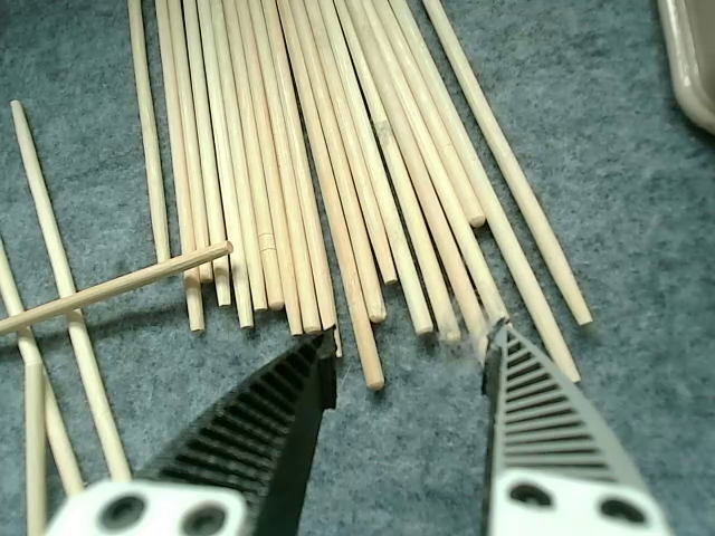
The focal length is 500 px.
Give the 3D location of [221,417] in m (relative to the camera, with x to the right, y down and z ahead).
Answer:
(-0.026, 0.029, 0.097)

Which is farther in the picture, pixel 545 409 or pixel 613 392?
pixel 613 392

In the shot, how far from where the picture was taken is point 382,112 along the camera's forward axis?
17.9 cm

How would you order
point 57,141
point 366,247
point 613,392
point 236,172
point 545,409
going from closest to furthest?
point 545,409 → point 613,392 → point 366,247 → point 236,172 → point 57,141

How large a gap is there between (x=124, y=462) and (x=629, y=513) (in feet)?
0.513

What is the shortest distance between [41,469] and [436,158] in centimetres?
17.2

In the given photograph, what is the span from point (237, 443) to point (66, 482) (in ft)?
0.393

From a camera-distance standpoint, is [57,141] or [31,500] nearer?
[31,500]

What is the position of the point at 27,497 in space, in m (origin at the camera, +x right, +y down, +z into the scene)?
(-0.116, 0.081, 0.177)

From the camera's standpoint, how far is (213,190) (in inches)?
7.45

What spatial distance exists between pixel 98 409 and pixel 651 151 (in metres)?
0.201

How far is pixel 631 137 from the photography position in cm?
15.8

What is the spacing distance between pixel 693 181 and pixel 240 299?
146 mm

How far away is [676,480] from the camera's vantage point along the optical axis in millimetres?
131

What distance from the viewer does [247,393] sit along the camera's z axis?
104 mm

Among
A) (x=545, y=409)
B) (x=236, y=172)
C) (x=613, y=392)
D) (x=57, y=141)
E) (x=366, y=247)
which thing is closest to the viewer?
(x=545, y=409)

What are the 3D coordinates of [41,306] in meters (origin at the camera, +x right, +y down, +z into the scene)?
(-0.115, 0.014, 0.185)

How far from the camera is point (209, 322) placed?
179mm

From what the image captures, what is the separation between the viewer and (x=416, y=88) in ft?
0.584

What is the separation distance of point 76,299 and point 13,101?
0.115m

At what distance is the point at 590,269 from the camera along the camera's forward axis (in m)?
0.151

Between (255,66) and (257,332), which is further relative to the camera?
(255,66)

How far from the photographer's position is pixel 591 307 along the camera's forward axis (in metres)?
0.148
